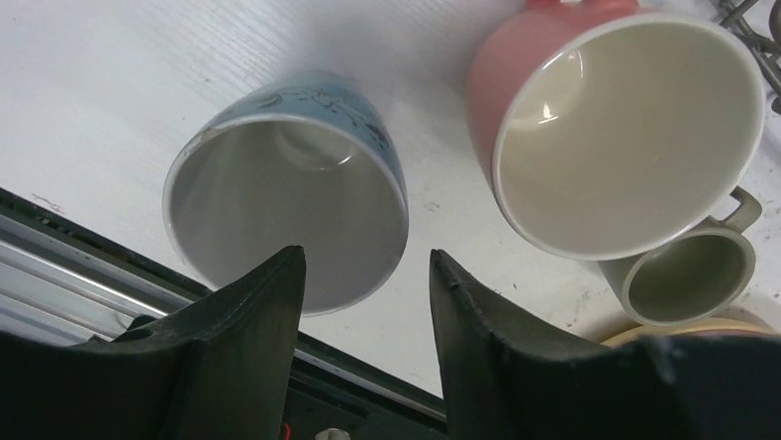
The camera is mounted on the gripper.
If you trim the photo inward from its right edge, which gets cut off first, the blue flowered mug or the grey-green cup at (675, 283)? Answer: the grey-green cup
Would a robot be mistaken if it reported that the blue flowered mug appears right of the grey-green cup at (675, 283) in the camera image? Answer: yes
